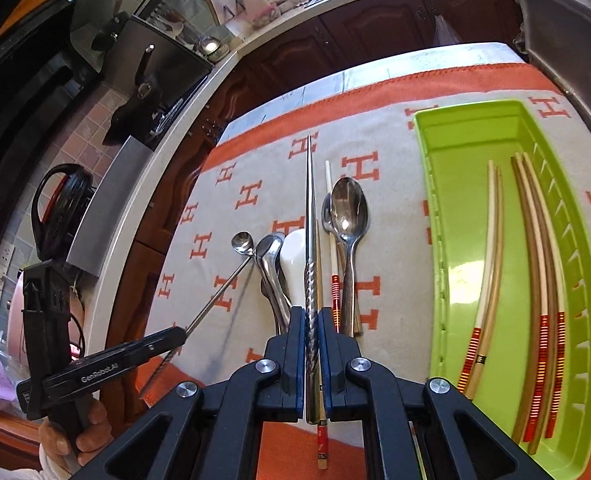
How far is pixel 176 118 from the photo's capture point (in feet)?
2.149

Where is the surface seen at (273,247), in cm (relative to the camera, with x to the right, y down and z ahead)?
(-2.3, 0.8, 26.1)

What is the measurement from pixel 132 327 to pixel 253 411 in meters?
0.545

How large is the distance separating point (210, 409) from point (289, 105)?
1.682 ft

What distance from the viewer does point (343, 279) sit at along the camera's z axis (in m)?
0.223

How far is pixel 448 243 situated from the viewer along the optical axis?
0.178 meters

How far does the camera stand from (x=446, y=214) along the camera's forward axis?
0.621ft

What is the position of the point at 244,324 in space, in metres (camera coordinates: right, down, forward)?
(-0.056, 0.092, 0.264)

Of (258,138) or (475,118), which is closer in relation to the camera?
(475,118)

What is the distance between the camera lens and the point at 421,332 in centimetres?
16.3

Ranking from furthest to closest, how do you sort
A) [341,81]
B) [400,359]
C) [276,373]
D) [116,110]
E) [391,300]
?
[116,110] → [341,81] → [391,300] → [400,359] → [276,373]

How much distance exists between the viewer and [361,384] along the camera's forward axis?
7.0 cm

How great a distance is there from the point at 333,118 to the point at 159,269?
1.601 feet

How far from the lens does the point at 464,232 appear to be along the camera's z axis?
0.568 ft

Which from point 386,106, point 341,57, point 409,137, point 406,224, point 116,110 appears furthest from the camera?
point 116,110

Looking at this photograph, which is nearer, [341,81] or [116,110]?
[341,81]

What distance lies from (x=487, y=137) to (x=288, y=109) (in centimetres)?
36.6

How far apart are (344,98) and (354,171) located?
0.175m

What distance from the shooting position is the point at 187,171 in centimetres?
62.9

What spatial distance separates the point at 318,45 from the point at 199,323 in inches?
37.85

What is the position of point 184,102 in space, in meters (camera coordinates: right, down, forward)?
(-0.405, -0.501, 0.763)

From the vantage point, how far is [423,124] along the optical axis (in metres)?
0.204

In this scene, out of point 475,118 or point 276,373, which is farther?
point 475,118
